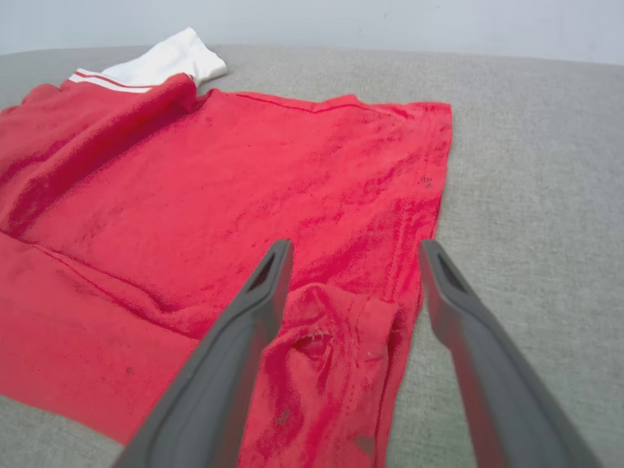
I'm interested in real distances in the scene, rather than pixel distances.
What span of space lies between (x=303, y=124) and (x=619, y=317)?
22.2 cm

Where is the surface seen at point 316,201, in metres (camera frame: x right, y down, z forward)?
(0.003, -0.020, 0.192)

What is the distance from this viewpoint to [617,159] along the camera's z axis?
179mm

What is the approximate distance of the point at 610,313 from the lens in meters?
0.130

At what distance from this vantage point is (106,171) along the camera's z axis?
0.797 ft

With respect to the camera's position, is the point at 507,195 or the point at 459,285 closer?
the point at 459,285

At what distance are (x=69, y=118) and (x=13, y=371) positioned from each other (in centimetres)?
22.0

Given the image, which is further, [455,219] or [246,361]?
[455,219]

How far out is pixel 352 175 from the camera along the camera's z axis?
0.652ft

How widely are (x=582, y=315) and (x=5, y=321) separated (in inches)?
11.34

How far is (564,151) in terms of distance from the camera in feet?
0.617

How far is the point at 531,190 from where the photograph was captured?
0.174 meters

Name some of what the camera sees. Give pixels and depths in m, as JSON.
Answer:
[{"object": "garment", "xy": [229, 181], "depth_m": 0.215}]

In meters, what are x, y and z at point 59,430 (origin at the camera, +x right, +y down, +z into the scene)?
(-0.116, 0.091, 0.154)

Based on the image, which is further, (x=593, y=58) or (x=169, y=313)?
(x=593, y=58)

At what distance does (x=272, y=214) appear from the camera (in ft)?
0.631

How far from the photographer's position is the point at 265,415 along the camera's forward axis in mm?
130

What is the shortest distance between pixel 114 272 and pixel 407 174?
17.9 cm
